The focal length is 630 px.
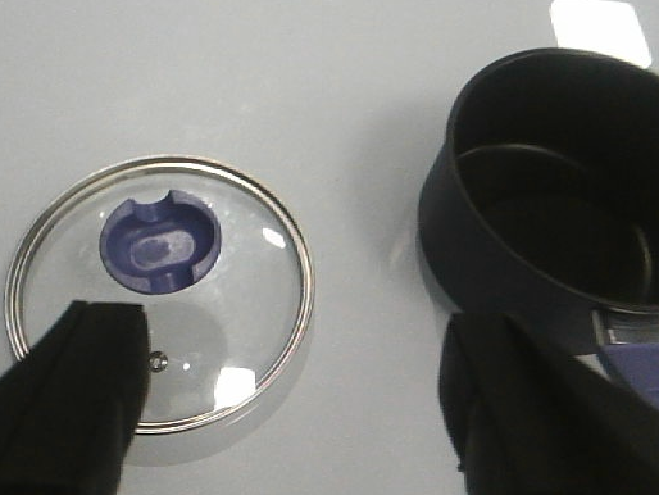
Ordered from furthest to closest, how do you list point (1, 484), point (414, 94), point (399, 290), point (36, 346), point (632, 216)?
point (414, 94) > point (632, 216) > point (399, 290) > point (36, 346) > point (1, 484)

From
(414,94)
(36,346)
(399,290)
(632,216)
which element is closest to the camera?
(36,346)

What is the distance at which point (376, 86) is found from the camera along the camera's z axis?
468mm

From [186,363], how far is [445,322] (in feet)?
0.499

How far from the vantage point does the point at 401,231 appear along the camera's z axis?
409mm

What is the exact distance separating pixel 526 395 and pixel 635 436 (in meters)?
0.017

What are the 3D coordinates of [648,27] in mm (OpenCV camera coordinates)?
(271, -188, 545)

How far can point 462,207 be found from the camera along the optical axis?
0.328 m

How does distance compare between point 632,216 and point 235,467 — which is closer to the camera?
point 235,467

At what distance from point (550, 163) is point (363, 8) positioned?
7.71 inches

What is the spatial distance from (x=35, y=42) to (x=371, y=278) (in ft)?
0.962

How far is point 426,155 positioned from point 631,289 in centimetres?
15.2

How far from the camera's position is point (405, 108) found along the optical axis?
1.514 feet

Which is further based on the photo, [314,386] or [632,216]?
[632,216]

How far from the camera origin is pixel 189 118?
0.430 meters

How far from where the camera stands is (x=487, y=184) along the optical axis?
1.422ft

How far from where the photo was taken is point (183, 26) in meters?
0.470

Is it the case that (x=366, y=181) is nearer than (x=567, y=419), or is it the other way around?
(x=567, y=419)

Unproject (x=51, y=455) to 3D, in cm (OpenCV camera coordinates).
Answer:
(-3.4, 2.6, 7.9)

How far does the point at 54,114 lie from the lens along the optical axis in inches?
16.31

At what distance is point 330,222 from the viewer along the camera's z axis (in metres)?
0.405

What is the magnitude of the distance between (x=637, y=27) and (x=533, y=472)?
55.9cm

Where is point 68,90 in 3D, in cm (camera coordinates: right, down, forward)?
(-18.0, -10.8, 42.6)
